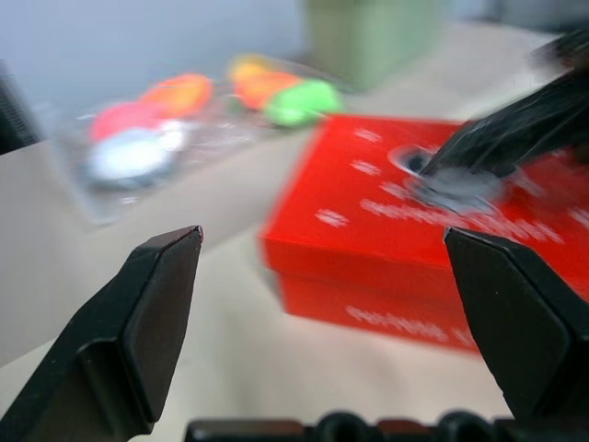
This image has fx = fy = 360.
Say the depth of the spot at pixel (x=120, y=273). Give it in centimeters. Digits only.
7.1
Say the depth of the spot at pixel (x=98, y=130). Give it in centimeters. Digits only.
43.8
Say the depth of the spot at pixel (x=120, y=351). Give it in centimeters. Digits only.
5.9
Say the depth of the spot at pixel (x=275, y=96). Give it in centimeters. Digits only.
44.2
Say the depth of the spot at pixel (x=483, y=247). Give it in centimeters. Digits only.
8.5
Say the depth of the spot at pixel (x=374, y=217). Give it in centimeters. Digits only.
20.4
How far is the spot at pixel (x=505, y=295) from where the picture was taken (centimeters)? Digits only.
7.6
